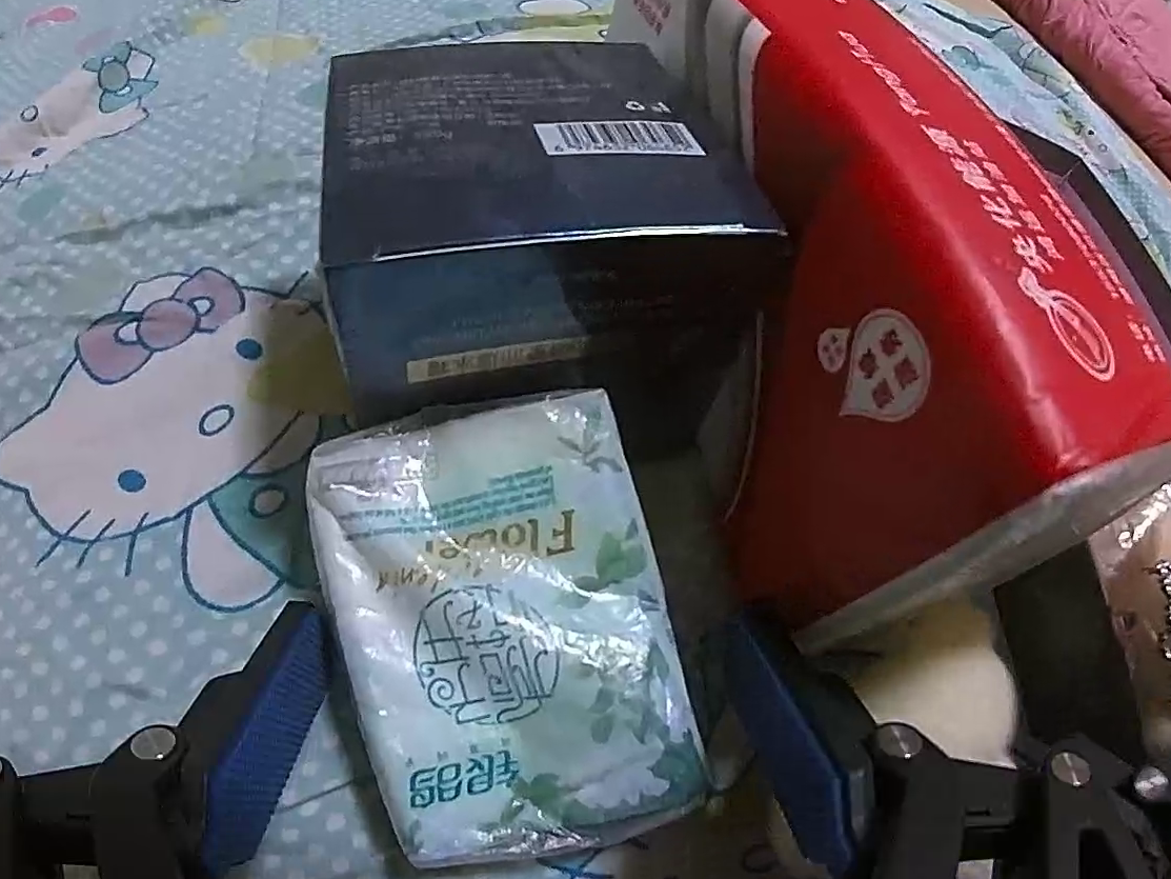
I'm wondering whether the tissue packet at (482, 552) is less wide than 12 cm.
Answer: Yes.
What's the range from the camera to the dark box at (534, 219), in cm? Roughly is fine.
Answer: 9
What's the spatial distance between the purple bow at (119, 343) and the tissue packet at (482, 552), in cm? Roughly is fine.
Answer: 11
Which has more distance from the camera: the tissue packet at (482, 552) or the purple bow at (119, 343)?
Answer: purple bow
